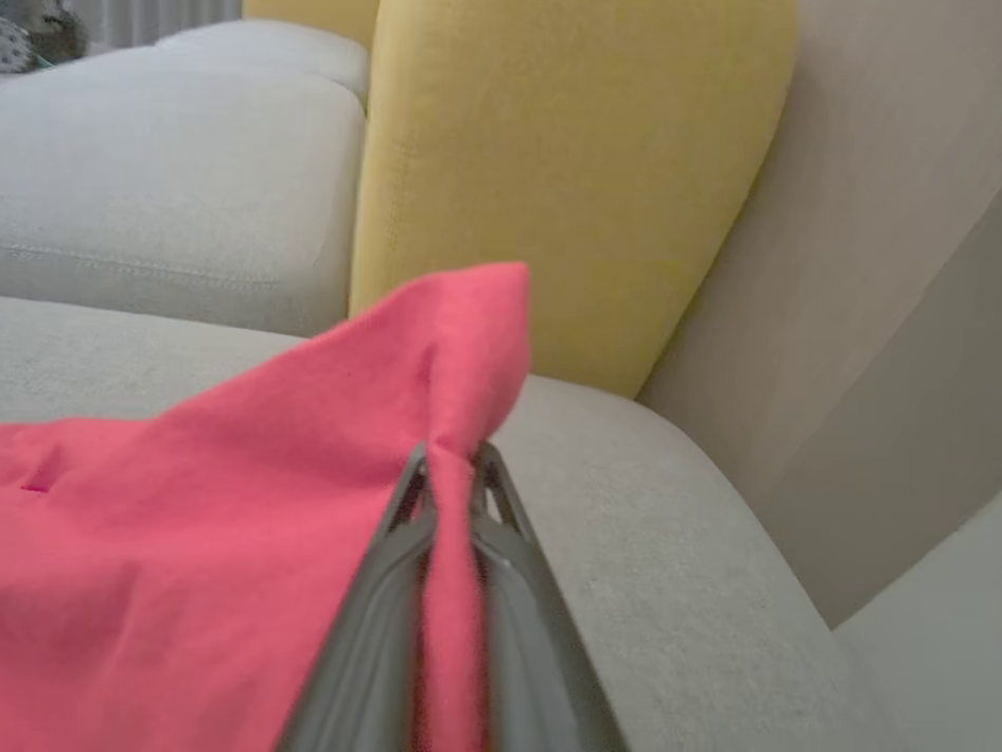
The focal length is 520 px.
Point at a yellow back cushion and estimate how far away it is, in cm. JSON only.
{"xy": [578, 103], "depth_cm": 36.4}
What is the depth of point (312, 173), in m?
0.72
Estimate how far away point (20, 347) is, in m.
0.27
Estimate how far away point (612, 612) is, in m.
0.24
